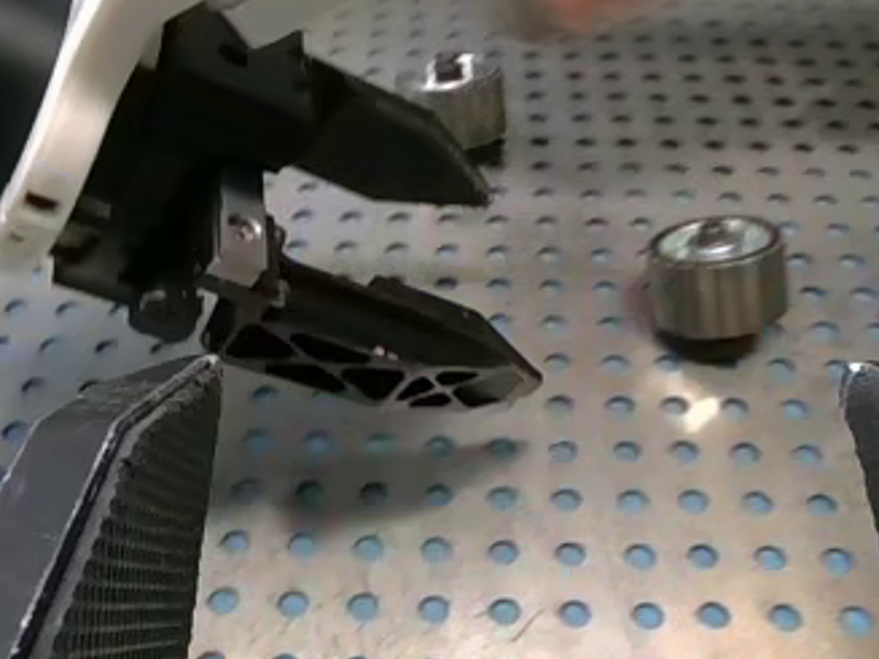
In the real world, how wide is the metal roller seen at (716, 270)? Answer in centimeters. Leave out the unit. 3.4
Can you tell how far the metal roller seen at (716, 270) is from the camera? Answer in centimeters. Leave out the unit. 26.2
